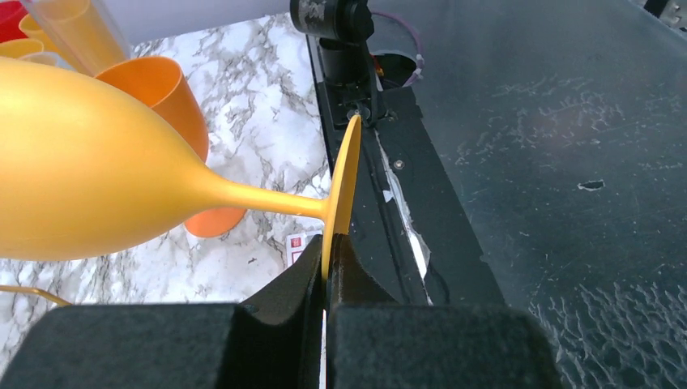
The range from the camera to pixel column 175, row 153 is 13.0cm.
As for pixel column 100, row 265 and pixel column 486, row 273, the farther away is pixel column 100, row 265.
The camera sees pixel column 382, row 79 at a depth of 50.7cm.
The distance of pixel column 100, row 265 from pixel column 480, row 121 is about 46.2cm.
